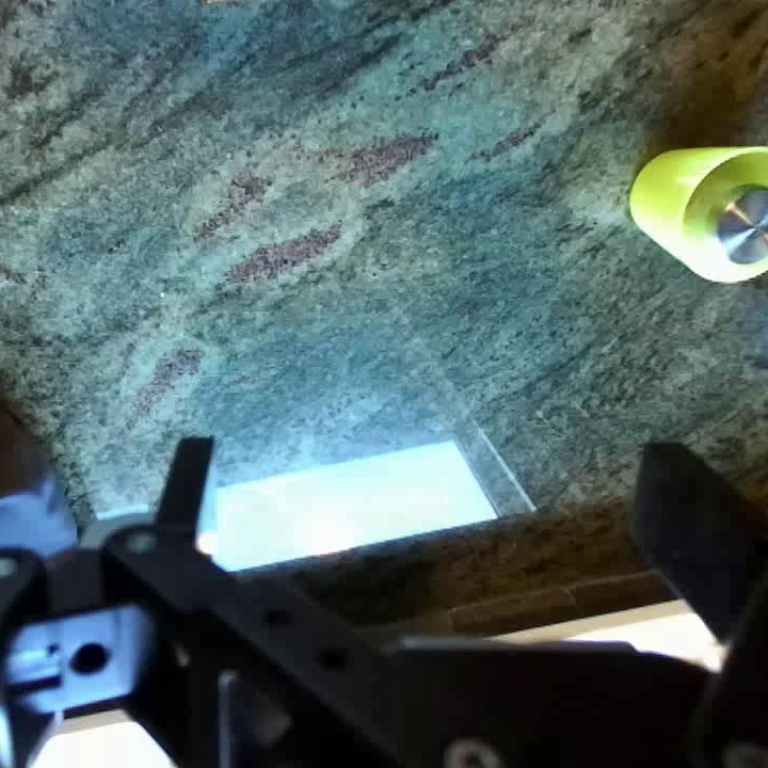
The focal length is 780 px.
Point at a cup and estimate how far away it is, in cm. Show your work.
Position in the image: (671, 202)
Endpoints: (720, 147), (720, 283)
Size in pixels = 283 - 147 = 136 px
Real size ≈ 7.7 cm
Depth = focal length × real size / size in pixels = 780 × 7.7 / 136 = 44.2 cm
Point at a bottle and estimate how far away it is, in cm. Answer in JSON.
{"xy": [756, 225], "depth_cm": 43.8}
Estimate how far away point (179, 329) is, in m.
0.543
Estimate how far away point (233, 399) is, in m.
0.567
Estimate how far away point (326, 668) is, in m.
0.083
